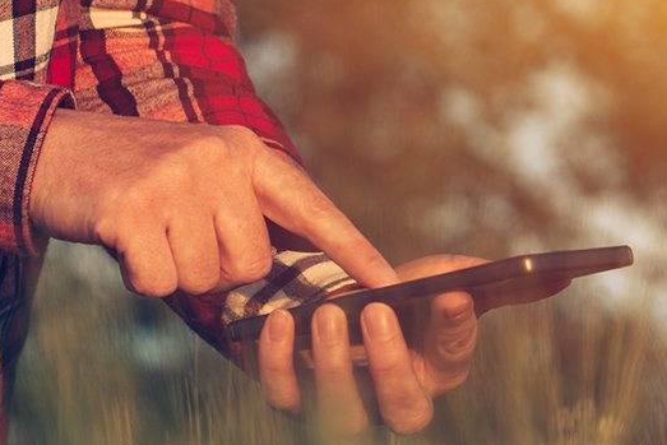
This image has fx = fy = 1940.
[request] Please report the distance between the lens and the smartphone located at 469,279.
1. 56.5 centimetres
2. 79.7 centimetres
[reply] 2.
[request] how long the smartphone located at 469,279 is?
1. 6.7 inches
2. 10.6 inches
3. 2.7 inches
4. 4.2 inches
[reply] 1.
